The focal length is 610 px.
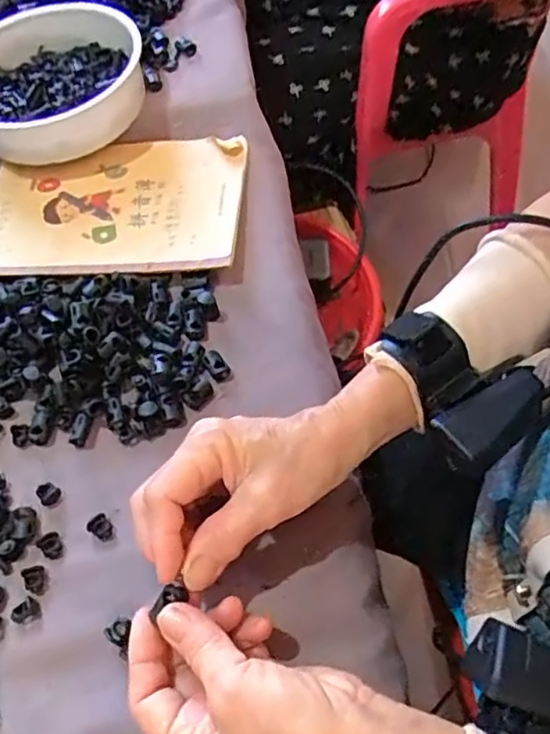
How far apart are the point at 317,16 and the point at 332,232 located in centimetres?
28.1

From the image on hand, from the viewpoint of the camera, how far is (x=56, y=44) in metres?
0.58

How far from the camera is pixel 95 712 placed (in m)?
0.30

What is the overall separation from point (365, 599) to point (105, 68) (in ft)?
1.60

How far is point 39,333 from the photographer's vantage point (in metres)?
0.41

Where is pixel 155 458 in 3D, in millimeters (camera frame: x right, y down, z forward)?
(-75, 58, 381)

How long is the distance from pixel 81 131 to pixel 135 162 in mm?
47

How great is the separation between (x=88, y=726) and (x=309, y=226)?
22.10 inches

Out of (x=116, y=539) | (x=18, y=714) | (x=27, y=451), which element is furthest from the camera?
(x=27, y=451)

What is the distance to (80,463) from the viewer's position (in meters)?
0.38

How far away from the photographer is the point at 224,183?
0.49m

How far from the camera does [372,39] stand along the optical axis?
702 mm

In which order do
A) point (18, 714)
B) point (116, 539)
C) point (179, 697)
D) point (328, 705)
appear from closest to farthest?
point (328, 705), point (179, 697), point (18, 714), point (116, 539)

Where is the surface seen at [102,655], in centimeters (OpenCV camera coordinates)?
(-9.1, 15.3, 31.5)

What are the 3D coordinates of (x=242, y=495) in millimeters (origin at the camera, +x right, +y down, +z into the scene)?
(-16, 63, 295)

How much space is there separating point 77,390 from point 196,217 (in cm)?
16.5

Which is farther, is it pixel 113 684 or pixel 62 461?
pixel 62 461

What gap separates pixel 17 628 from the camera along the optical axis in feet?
1.07

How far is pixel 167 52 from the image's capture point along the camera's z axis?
57.4cm

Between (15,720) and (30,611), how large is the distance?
5.4cm

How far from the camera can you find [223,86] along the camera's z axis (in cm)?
55.9

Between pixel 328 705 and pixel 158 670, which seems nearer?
pixel 328 705

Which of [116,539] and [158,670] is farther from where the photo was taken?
[116,539]
